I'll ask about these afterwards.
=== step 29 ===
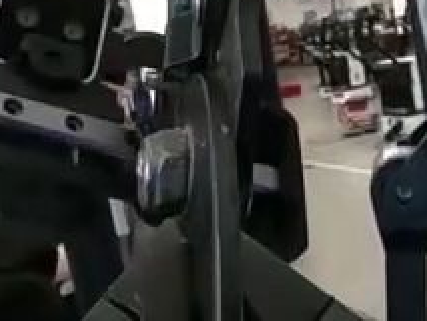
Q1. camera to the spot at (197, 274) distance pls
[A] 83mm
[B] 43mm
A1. A

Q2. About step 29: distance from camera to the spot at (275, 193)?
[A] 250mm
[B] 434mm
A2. A

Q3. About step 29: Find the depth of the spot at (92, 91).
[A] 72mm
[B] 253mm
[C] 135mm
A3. B

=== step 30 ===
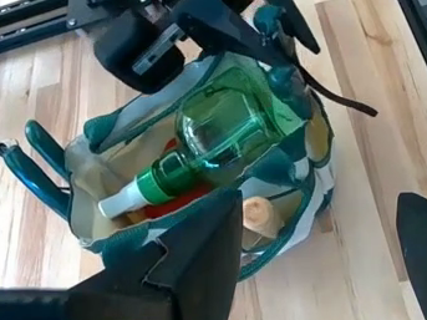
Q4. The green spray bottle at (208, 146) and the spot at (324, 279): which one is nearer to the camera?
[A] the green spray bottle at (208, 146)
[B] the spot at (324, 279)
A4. A

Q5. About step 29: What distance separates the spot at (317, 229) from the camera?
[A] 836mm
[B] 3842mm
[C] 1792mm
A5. B

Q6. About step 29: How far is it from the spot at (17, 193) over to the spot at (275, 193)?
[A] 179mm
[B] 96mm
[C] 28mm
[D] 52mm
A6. B

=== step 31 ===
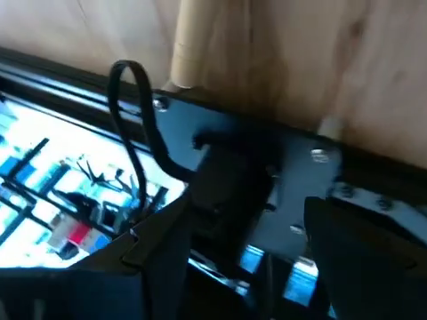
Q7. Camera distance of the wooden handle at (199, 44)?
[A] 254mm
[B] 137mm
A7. B

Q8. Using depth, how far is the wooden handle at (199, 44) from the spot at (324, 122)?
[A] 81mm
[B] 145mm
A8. A

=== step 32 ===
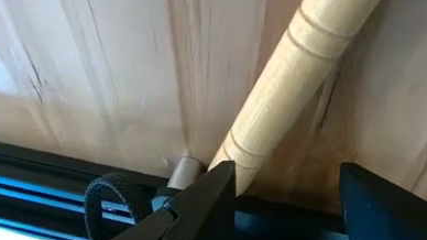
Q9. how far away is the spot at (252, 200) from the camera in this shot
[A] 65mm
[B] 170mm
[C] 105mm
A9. B

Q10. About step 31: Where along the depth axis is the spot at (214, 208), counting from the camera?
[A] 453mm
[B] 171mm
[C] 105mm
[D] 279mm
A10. B

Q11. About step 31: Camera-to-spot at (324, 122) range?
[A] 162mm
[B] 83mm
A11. A

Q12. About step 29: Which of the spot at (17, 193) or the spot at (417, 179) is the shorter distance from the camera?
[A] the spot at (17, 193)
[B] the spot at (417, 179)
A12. A

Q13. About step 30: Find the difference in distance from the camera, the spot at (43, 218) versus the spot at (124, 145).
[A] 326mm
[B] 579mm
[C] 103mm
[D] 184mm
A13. D

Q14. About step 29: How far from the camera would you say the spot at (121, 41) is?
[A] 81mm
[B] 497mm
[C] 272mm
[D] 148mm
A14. C

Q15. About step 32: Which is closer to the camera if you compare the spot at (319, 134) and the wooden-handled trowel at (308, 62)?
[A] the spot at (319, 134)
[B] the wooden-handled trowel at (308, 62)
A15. B

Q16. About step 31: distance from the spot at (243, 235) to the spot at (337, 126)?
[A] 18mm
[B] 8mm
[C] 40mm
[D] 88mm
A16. D

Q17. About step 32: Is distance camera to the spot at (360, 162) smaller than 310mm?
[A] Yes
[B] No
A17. A

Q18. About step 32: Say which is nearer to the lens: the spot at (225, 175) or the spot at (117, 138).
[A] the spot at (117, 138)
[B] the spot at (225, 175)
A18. B

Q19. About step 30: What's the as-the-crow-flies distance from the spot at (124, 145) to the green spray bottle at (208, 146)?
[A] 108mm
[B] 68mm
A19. B

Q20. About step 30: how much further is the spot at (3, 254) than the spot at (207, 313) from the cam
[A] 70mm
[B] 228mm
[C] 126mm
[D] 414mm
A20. D

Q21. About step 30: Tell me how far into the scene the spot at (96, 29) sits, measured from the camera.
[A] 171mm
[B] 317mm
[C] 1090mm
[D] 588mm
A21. D

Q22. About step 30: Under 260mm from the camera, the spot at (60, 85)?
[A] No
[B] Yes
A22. A

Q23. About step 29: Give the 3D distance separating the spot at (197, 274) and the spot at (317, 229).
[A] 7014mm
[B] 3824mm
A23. B

